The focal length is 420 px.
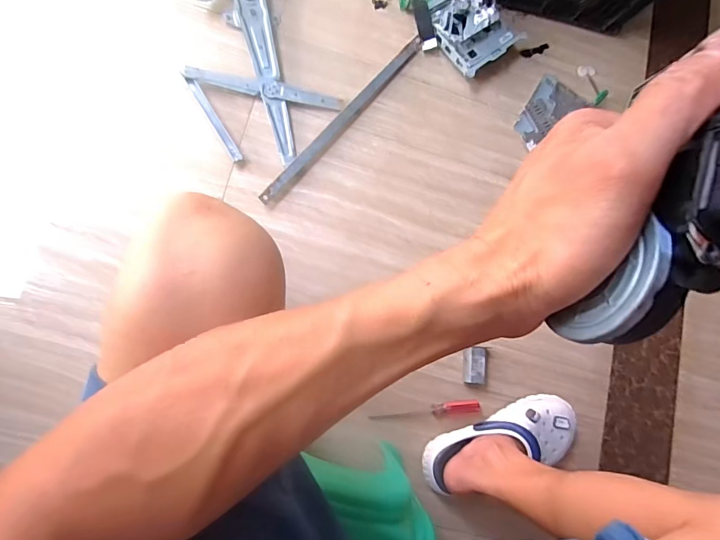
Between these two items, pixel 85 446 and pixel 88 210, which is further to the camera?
pixel 88 210

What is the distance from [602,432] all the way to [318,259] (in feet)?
2.10

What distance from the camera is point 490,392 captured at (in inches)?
32.35

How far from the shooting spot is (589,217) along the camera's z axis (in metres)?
0.16

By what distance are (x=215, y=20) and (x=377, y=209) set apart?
1.615 ft

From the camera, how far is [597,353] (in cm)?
88.3

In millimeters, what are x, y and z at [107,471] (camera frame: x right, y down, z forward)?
(-105, 83, 165)

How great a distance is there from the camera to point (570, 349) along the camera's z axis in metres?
0.88

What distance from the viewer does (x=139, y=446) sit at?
169 millimetres

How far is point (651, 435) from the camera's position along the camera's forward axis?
34.51 inches

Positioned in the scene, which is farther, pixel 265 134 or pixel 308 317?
pixel 265 134

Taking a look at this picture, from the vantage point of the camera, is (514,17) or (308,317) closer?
(308,317)

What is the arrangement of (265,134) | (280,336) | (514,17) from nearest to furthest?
1. (280,336)
2. (265,134)
3. (514,17)

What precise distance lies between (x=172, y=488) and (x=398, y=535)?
443 millimetres

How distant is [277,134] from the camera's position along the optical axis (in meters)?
0.78

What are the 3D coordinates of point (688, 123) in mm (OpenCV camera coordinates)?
(112, -50, 151)

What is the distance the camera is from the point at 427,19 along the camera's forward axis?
2.803ft

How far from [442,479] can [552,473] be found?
20.3cm

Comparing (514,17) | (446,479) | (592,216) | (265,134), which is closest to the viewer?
(592,216)

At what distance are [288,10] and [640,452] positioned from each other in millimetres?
1121

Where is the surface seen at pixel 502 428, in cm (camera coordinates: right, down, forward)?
(23.0, 25.9, 70.7)

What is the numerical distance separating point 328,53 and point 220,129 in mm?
280

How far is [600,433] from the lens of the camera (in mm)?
849
